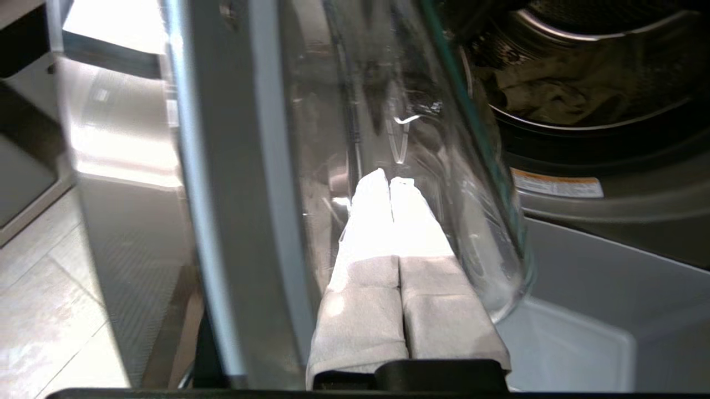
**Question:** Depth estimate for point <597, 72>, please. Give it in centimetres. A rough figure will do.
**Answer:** 61

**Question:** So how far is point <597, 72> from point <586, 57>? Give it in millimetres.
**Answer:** 33

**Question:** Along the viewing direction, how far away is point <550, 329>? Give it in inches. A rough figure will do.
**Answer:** 30

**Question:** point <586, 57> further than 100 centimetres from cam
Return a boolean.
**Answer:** false

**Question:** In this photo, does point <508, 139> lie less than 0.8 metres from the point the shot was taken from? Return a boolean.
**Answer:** true

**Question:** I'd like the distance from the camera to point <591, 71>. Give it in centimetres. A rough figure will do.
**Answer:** 62

